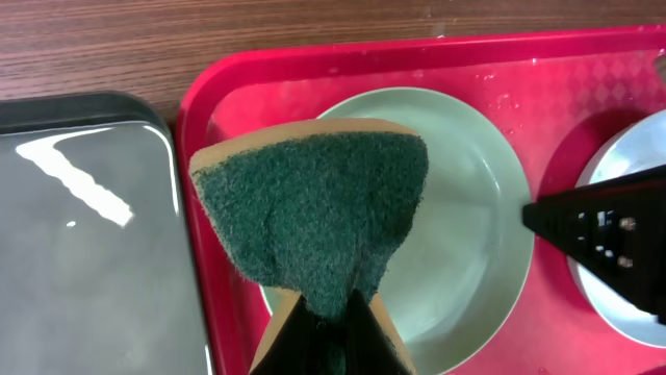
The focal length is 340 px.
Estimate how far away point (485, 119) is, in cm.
21.7
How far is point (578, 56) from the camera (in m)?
0.253
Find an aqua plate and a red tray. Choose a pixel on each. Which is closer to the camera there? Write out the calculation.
Aqua plate: at (468, 229), depth ~ 24.0 cm
Red tray: at (625, 73), depth ~ 26.4 cm
Compare the depths: 24.0 < 26.4
Closer: aqua plate
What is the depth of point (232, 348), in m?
0.205
